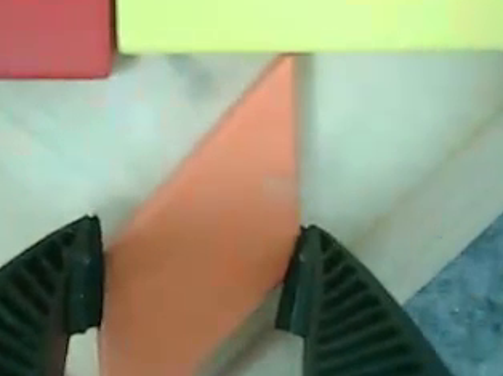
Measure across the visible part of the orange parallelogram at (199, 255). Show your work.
True span ≈ 2.8 cm
Endpoints: (142, 205), (258, 306)
Span in pixels = √((258 − 142)² + (306 − 205)²) = 154 px
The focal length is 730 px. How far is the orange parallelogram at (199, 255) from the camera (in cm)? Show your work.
Depth = focal length × true span / span in pixels = 730 × 2.8 / 154 = 13.3 cm
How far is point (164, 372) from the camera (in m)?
0.135
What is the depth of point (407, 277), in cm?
13.1
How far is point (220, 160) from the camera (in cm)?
12.9
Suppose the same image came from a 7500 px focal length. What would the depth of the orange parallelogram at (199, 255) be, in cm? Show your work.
Depth = focal length × true span / span in pixels = 7500 × 2.8 / 154 = 136.4 cm
